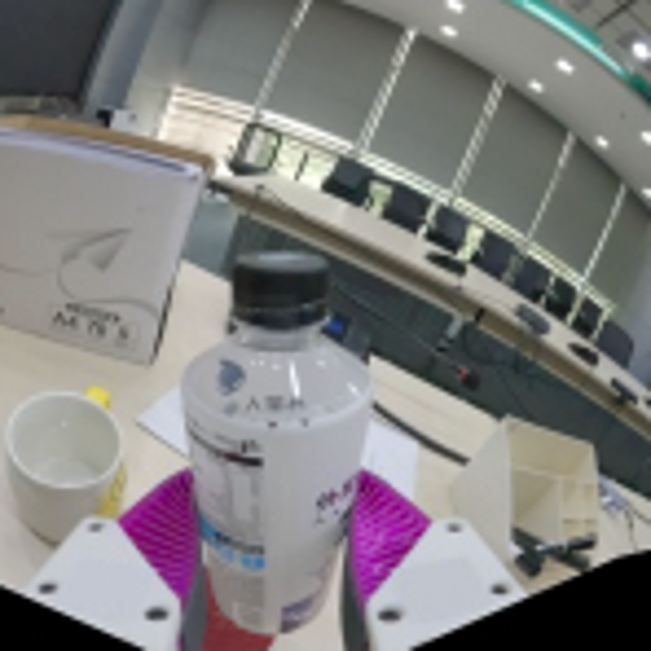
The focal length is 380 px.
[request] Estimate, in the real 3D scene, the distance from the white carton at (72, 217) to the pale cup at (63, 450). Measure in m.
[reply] 0.21m
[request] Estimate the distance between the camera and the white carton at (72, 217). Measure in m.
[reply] 0.29m
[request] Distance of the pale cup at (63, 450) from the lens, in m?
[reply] 0.23m
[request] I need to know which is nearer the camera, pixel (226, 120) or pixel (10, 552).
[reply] pixel (10, 552)
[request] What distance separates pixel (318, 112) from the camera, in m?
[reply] 4.39m
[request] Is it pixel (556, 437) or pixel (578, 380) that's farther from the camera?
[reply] pixel (578, 380)
